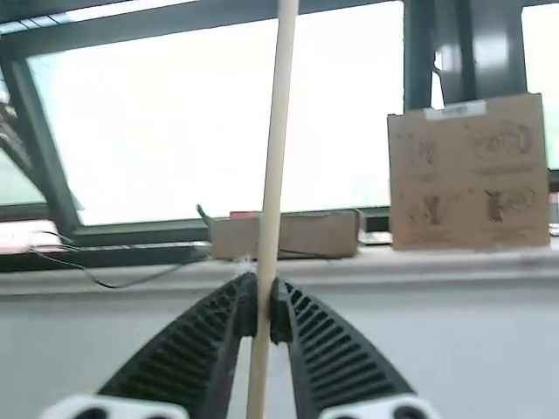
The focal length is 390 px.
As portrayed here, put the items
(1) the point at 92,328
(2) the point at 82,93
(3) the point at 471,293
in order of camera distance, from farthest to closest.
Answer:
(2) the point at 82,93 → (1) the point at 92,328 → (3) the point at 471,293

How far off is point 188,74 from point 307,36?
20.9 cm

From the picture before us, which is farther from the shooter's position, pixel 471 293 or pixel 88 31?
pixel 88 31

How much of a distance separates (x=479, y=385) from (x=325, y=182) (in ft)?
1.186

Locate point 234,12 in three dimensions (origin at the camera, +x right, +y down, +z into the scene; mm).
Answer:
(-85, -301, 603)

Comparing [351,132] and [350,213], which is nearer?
[350,213]

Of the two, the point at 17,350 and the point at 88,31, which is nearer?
the point at 17,350

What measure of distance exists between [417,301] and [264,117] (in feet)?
1.225

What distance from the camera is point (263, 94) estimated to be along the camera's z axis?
64.6cm

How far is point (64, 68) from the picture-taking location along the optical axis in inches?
27.66

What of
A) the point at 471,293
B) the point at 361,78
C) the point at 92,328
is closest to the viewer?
the point at 471,293

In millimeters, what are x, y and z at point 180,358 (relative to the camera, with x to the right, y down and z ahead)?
(-25, 33, 89)

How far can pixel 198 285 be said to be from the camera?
50.3 centimetres

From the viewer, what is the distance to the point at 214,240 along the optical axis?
49.5 centimetres

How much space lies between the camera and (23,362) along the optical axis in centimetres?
55.1

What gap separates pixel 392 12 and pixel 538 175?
0.328 meters

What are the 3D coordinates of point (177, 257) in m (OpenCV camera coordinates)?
(-0.152, 0.065, 0.531)

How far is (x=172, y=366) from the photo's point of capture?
0.087 meters

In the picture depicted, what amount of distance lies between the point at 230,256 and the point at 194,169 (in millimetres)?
242

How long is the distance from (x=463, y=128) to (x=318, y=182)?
25.1 centimetres

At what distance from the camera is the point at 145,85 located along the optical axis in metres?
0.680

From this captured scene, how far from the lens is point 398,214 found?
50.4cm

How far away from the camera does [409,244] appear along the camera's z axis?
497 mm
